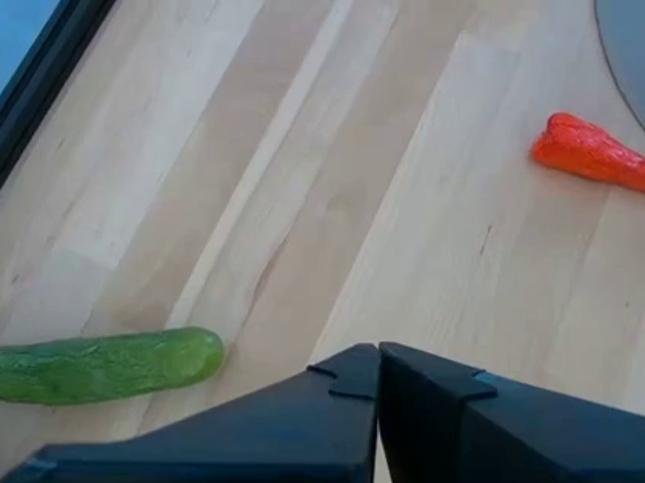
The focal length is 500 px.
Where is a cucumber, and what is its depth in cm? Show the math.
Location: (82, 366)
Opposite edges: (82, 337), (88, 402)
Apparent span = √((88 − 82)² + (402 − 337)²) = 65 px
True span ≈ 3.9 cm
Distance from the camera = focal length × true span ÷ apparent span = 500 × 3.9 ÷ 65 = 30.0 cm
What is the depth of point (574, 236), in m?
0.338
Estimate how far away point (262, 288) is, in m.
0.331
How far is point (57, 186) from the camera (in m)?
0.343
